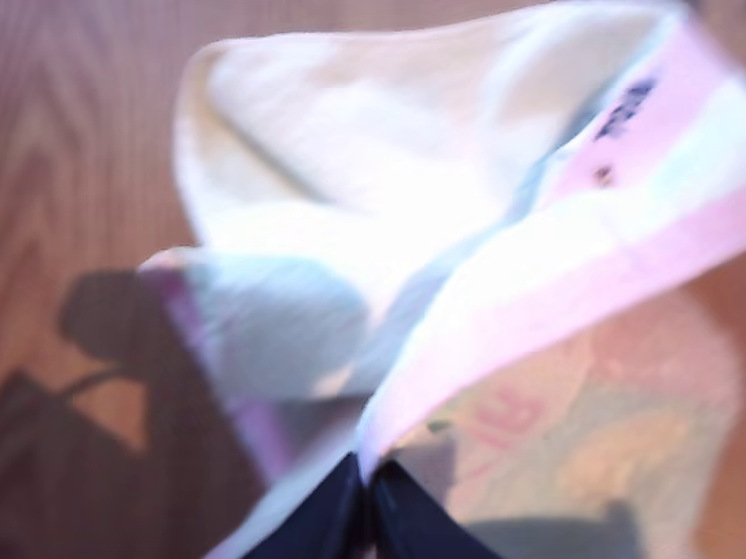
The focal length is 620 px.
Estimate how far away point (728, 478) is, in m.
0.193
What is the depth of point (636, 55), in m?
0.197
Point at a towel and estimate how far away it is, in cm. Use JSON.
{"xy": [460, 225], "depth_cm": 20.4}
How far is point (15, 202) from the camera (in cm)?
22.6
